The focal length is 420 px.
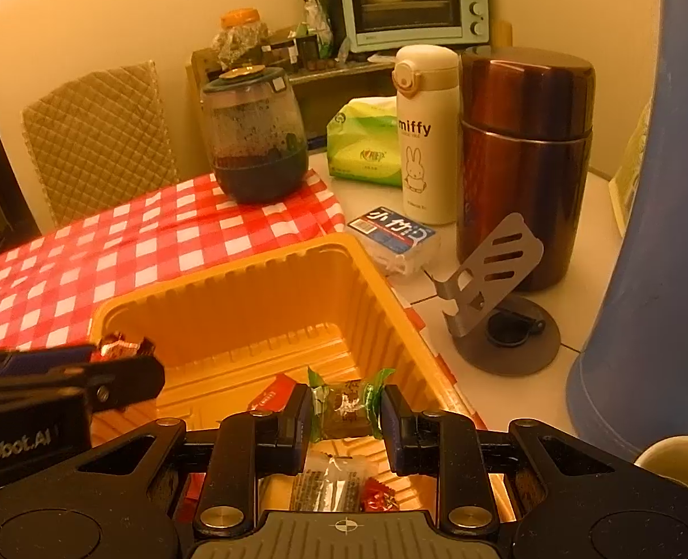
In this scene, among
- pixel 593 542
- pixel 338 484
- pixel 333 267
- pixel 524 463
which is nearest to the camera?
pixel 593 542

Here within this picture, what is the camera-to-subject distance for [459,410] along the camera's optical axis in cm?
19.4

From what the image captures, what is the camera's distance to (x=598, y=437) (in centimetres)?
21.8

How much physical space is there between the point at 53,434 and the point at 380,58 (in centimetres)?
116.4

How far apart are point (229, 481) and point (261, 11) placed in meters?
1.413

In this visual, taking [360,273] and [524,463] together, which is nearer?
[524,463]

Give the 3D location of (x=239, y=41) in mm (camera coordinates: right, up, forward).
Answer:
(-291, 665, 1025)

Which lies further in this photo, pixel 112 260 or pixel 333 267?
pixel 112 260

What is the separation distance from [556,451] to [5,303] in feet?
2.031

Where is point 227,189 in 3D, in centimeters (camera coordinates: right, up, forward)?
(-15.0, 11.7, 52.5)

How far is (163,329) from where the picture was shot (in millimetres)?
311

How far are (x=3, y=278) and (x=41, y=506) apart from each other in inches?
25.93

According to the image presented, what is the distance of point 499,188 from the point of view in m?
0.315

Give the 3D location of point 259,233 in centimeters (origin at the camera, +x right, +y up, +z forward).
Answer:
(-9.5, 5.2, 47.3)

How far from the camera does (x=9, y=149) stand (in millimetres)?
1086

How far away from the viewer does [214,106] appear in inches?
18.28

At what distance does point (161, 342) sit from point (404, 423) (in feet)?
0.875

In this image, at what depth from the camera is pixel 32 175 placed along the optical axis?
1.169 metres

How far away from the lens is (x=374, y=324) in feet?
0.906

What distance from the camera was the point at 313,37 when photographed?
41.87 inches

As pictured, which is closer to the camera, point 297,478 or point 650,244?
point 650,244

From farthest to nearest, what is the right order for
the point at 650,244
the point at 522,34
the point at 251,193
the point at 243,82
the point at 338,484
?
the point at 522,34
the point at 251,193
the point at 243,82
the point at 338,484
the point at 650,244

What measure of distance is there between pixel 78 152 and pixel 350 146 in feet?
2.999
